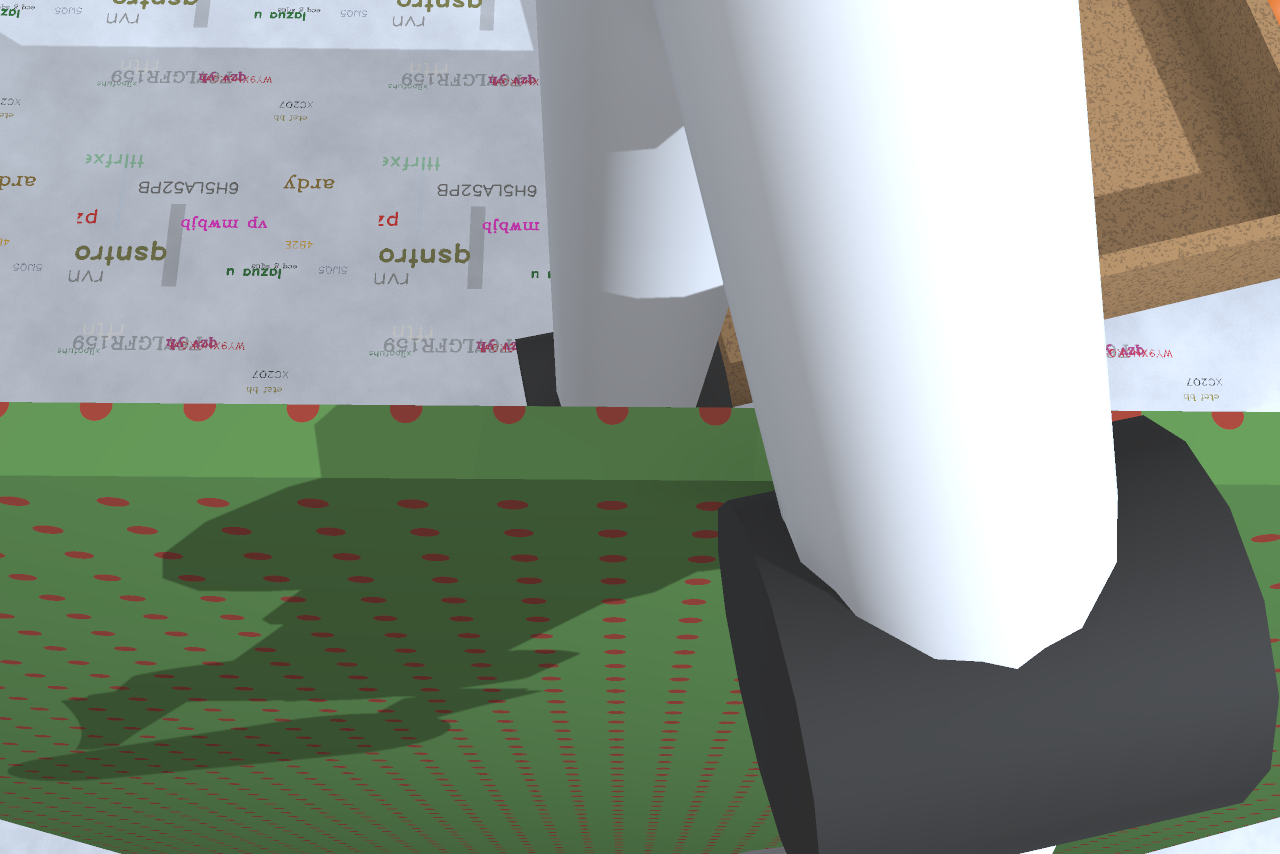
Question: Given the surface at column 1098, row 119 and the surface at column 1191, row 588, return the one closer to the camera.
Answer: The surface at column 1191, row 588.

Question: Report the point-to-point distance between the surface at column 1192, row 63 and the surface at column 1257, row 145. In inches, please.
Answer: 3.2 inches.

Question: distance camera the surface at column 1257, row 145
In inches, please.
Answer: 39.5 inches.

